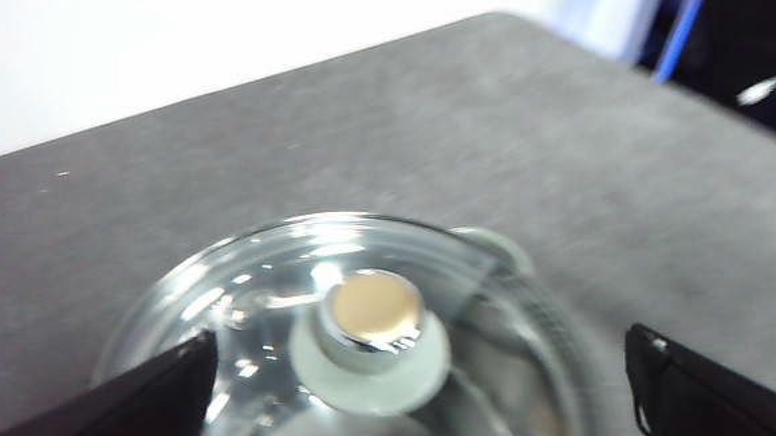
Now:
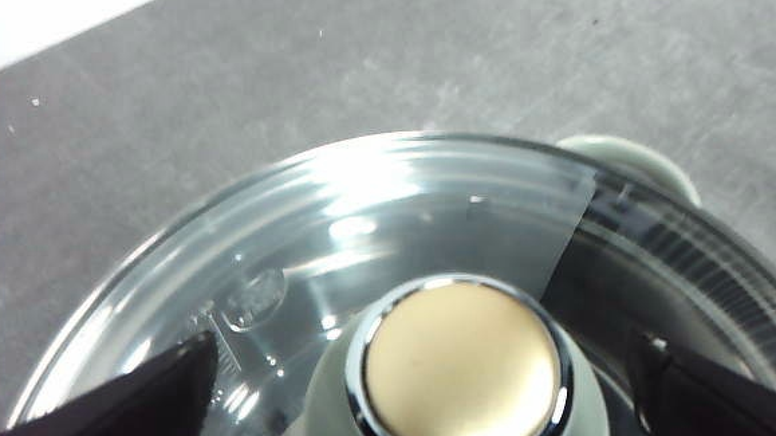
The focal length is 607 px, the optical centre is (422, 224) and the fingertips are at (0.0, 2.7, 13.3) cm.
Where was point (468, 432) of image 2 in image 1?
[377, 331]
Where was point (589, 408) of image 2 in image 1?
[434, 339]
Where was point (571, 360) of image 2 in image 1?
[428, 316]
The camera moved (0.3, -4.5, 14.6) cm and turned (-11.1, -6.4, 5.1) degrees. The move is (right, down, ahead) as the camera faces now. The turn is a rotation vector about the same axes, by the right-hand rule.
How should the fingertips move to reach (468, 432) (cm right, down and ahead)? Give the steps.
Match in image 1: (377, 331)
Lens distortion: small
Without the rotation = (377, 331) rotated by (11.1, 6.4, -5.1) degrees = (450, 213)
Disparity in y = 213 - 432 = -219 px
Pixels from centre = 213 - 224 = -11 px
Depth = (focal length * move down - pixels from centre * move ahead) / disparity = (607 * (-4.5) - (-11) * 14.6) / (-219) = (-2731.5 - (-160.6)) / (-219) = -2570.9 / (-219) = 11.7 cm
Right of the camera = (x - centre x) * depth / focal length = (468 - 422) * 11.7 / 607 = 0.9 cm
Down from the camera = (y - centre y) * depth / focal length = (432 - 224) * 11.7 / 607 = 4.0 cm
From the fingertips = (right, down, depth) - fingertips = (0.9, 4.0, 11.7) - (0.0, 2.7, 13.3) = (0.9, 1.3, -1.6) cm
Between the fingers? yes
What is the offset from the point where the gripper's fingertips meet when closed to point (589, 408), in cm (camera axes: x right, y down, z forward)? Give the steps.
Match in image 1: (434, 339)
Lens distortion: small
Without the rotation = (434, 339) rotated by (11.1, 6.4, -5.1) degrees = (507, 216)
Disparity in y = 216 - 408 = -192 px
Pixels from centre = 216 - 224 = -8 px
Depth = (focal length * move down - pixels from centre * move ahead) / disparity = (607 * (-4.5) - (-8) * 14.6) / (-192) = (-2731.5 - (-116.8)) / (-192) = -2614.7 / (-192) = 13.6 cm
Right of the camera = (x - centre x) * depth / focal length = (589 - 422) * 13.6 / 607 = 3.7 cm
Down from the camera = (y - centre y) * depth / focal length = (408 - 224) * 13.6 / 607 = 4.1 cm
From the fingertips = (right, down, depth) - fingertips = (3.7, 4.1, 13.6) - (0.0, 2.7, 13.3) = (3.7, 1.4, 0.3) cm
Between the fingers? maybe
